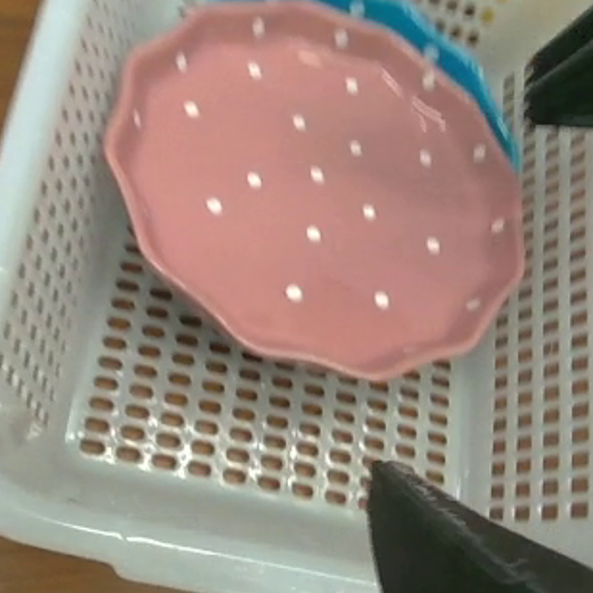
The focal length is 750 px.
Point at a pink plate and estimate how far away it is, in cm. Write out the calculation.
Location: (323, 192)
Endpoints: (150, 43), (483, 330)
Size in pixels = sqrt((483 - 150)^2 + (330 - 43)^2) = 440 px
Real size: about 19.2 cm
Distance from the camera = focal length * real size / size in pixels = 750 * 19.2 / 440 = 32.7 cm
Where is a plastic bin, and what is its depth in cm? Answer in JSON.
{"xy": [114, 434], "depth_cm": 32.0}
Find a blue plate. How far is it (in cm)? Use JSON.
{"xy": [365, 2], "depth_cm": 38.9}
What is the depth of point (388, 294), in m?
0.329
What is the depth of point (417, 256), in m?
0.342
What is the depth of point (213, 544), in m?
0.219
